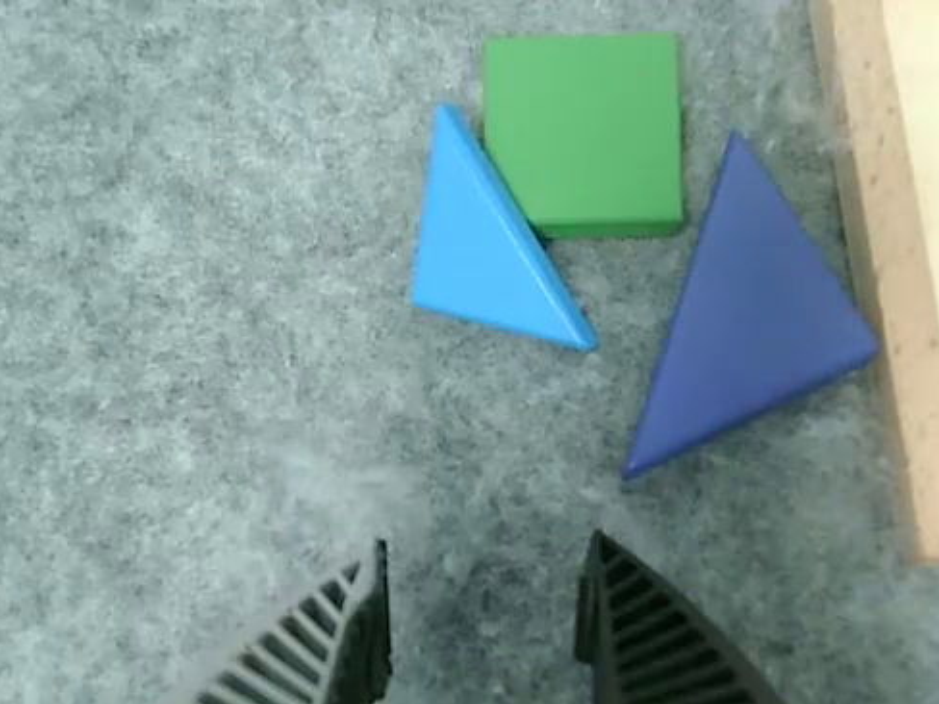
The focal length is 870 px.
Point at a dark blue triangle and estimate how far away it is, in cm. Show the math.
Pixel: (751, 318)
Edge pixels: (677, 304), (865, 365)
Span in pixels = √((865 − 677)² + (365 − 304)²) = 198 px
True span ≈ 3.3 cm
Distance from the camera = focal length × true span ÷ span in pixels = 870 × 3.3 ÷ 198 = 14.5 cm
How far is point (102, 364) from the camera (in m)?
0.17
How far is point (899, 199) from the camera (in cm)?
15.3
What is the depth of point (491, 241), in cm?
15.0
